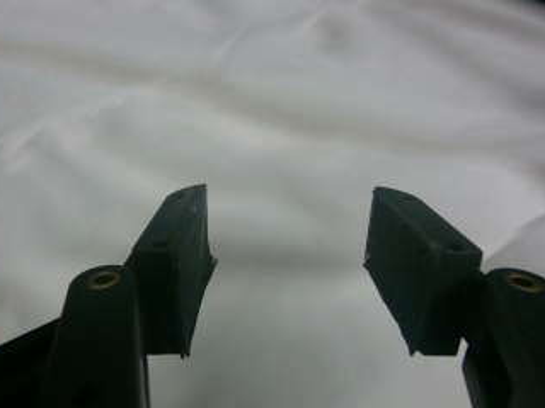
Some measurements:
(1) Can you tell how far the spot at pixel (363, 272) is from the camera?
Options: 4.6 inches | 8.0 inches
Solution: 8.0 inches
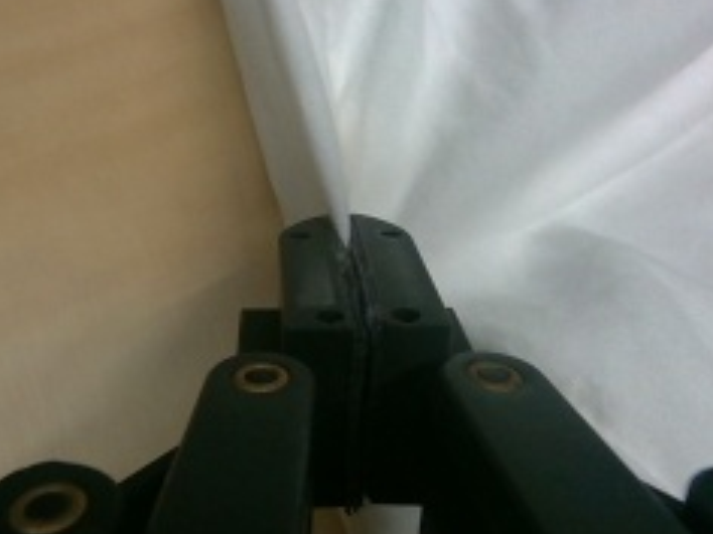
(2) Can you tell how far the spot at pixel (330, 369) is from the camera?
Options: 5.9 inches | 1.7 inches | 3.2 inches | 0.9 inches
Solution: 3.2 inches
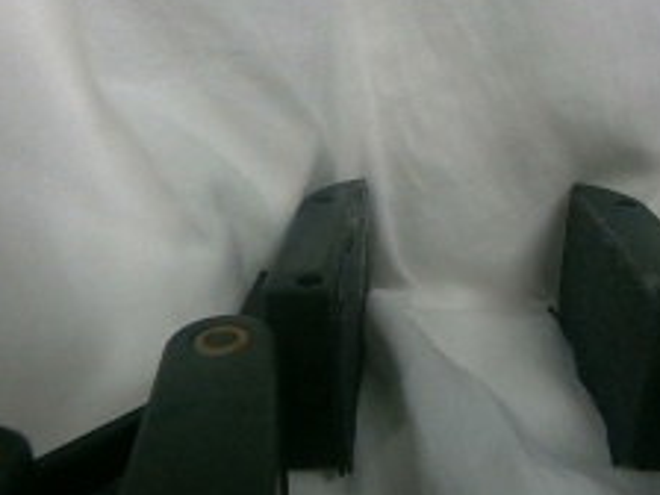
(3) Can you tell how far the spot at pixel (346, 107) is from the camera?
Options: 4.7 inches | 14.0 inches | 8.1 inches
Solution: 4.7 inches
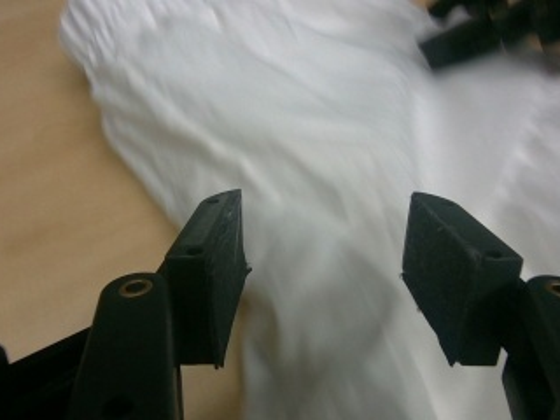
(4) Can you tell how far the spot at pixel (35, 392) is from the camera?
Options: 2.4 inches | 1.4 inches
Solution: 2.4 inches
